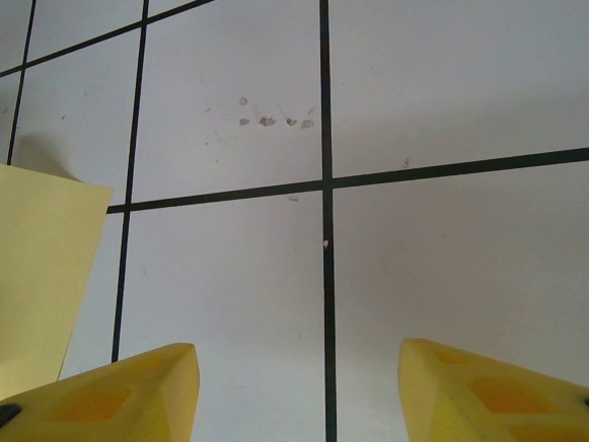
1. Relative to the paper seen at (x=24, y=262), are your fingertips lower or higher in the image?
Lower.
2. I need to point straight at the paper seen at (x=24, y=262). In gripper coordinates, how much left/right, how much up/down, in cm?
Left by 14.0 cm / down by 4.2 cm.
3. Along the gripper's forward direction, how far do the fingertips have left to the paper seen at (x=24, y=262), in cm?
10.6 cm.
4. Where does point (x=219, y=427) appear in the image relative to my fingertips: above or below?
Below.
